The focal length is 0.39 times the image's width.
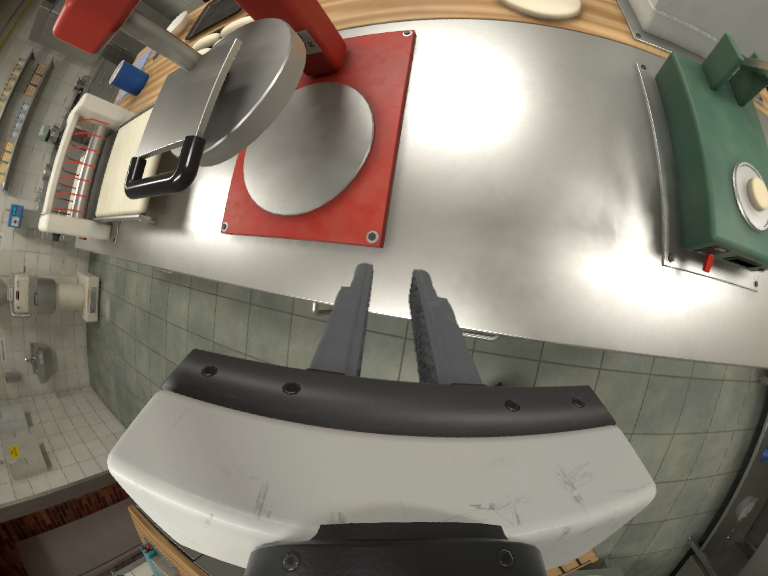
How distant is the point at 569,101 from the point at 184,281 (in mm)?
2223

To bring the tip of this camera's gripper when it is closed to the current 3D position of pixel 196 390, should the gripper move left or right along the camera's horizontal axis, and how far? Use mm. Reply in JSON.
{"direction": "left", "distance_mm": 52}

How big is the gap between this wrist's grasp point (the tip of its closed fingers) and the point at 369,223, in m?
0.242

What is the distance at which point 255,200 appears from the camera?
484 mm

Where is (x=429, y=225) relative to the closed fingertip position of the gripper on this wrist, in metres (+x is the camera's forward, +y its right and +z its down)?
(0.217, 0.061, -0.087)

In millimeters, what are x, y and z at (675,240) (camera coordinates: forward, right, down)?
(298, 448, -73)

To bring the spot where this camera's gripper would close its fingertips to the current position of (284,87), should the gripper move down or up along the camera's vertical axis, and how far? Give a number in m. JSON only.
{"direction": "up", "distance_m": 0.208}

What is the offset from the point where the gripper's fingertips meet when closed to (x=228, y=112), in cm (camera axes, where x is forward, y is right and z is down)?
(4.6, -17.4, -18.7)

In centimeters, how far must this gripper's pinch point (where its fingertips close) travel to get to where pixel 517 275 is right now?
25.4

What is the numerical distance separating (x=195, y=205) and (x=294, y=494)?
72.7 cm

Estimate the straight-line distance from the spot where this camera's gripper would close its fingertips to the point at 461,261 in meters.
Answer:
0.230

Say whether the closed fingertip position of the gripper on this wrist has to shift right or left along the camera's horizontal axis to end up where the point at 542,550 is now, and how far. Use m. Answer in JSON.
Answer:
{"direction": "right", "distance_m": 0.029}

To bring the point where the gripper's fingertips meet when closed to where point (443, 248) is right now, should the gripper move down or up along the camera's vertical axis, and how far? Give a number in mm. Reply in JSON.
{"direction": "up", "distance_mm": 53}

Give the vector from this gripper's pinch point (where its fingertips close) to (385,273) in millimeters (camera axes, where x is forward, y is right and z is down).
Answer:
(235, -3, -18)

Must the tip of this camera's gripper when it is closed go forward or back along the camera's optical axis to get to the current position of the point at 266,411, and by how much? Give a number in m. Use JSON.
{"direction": "back", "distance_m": 0.147}

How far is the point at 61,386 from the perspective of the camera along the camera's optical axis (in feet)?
6.893

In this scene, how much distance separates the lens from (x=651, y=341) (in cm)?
31.6

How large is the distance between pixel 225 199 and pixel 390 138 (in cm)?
37.1

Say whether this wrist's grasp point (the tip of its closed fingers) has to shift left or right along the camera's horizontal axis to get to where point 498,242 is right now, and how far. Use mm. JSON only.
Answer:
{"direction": "right", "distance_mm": 156}

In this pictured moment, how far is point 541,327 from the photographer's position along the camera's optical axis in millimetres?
374
